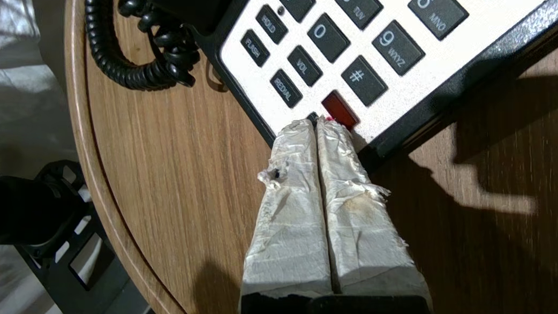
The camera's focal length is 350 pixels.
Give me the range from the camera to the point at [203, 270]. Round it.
The z-distance from the camera to the point at [203, 270] is 23 cm.
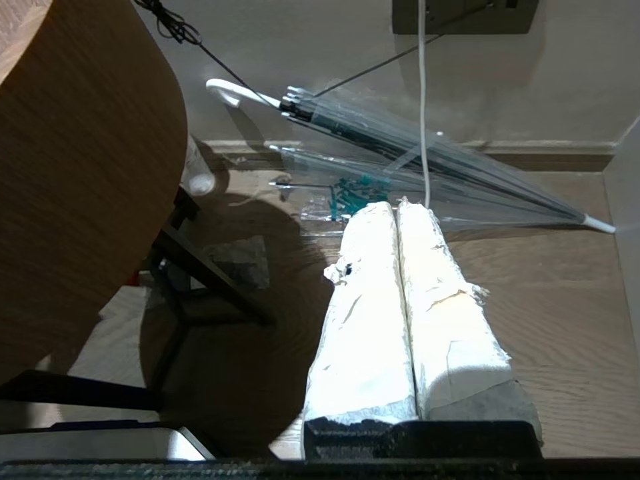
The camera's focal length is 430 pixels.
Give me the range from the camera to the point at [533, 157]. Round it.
The z-distance from the camera to the point at [533, 157] is 79 cm.
